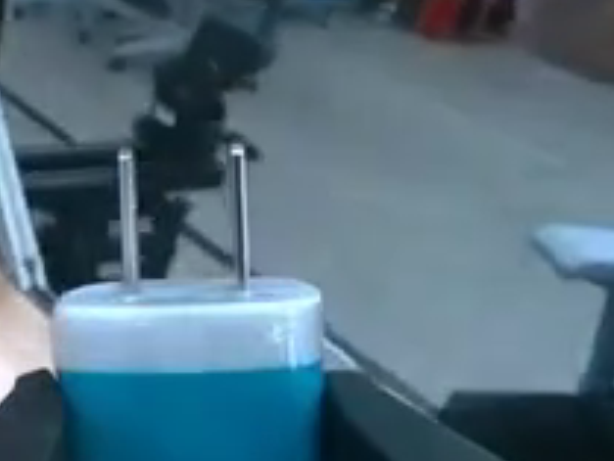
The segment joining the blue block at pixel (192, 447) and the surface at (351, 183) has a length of 3.58 m.
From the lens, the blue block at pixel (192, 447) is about 0.10 m away.
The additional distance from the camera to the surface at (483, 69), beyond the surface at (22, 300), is 4.94 m.
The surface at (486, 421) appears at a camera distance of 0.66 m.
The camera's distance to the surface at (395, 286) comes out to 2.97 m.
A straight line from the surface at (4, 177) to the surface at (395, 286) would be 2.37 m long.
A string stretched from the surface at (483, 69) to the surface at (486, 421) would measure 5.07 m.
